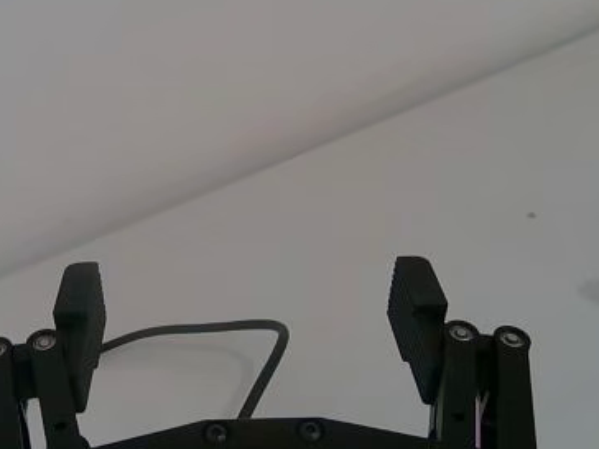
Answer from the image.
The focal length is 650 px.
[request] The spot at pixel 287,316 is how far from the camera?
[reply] 425 millimeters
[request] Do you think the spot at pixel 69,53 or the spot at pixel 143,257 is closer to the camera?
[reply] the spot at pixel 69,53
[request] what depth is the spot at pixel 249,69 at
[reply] 494 millimeters
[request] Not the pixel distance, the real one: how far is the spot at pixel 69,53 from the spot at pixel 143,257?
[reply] 158 millimeters
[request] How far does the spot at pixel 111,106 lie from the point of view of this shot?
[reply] 446 millimeters
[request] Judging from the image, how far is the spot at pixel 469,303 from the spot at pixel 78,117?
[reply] 284 millimeters
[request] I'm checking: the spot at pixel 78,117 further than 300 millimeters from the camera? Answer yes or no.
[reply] yes
